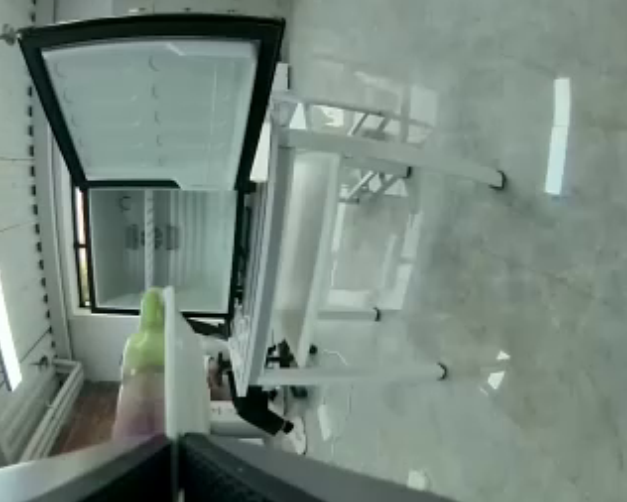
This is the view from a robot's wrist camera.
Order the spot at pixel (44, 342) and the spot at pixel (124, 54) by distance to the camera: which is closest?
The spot at pixel (124, 54).
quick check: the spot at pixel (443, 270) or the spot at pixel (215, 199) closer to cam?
The spot at pixel (215, 199).
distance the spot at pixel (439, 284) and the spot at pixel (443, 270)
About 0.2 feet.
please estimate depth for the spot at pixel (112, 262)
About 2.8 feet.
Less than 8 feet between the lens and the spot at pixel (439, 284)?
Yes.
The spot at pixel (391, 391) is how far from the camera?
About 4.7 feet.
